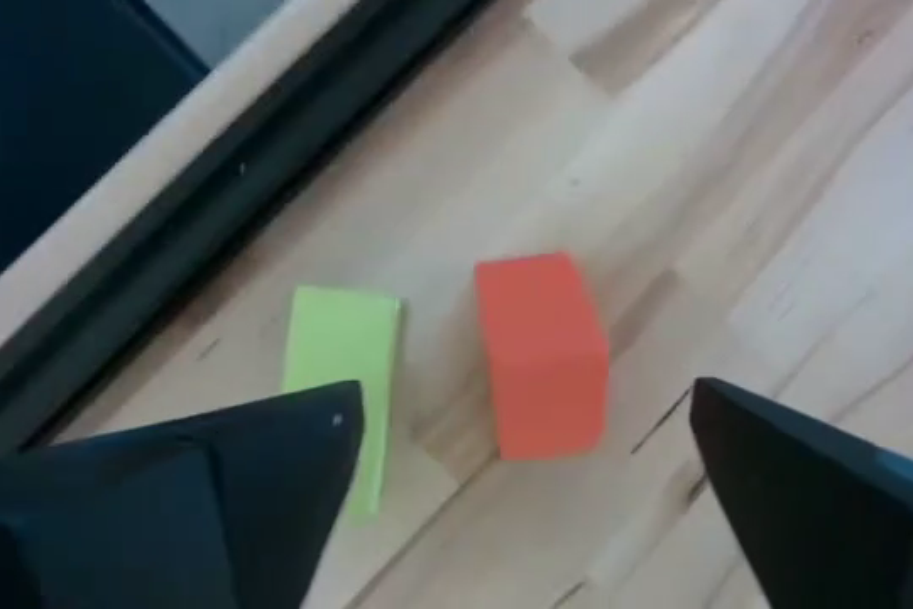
<question>Would shifting the light green block at 344,342 to the right, in the camera's view, reduce its clearance from the red block at 543,354?
[A] no [B] yes</question>
<answer>B</answer>
<question>Looking from the camera, should the label 'the red block at 543,354 is on the left of the light green block at 344,342' be rejected?
[A] yes [B] no</question>
<answer>A</answer>
